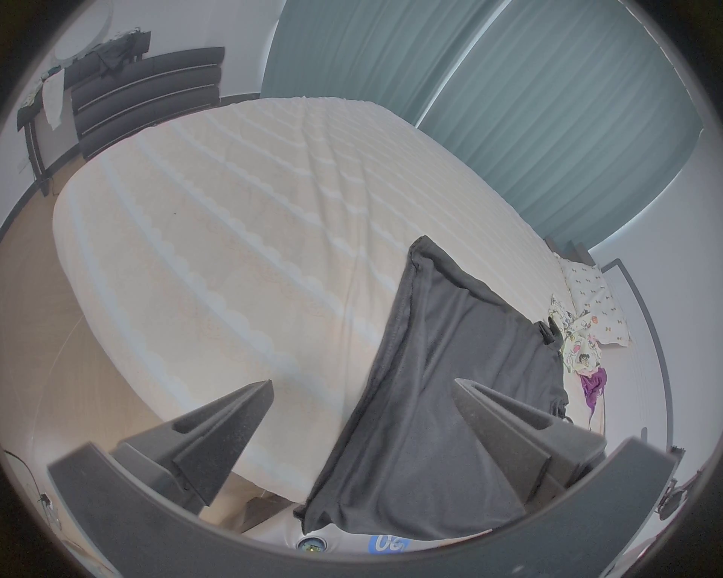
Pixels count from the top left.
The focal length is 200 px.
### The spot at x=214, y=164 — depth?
approximately 22.4 centimeters

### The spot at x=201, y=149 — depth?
approximately 22.6 centimeters

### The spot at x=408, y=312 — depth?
approximately 23.4 centimeters

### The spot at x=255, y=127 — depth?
approximately 30.6 centimeters

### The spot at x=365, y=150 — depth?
approximately 42.8 centimeters

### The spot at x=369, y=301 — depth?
approximately 22.1 centimeters

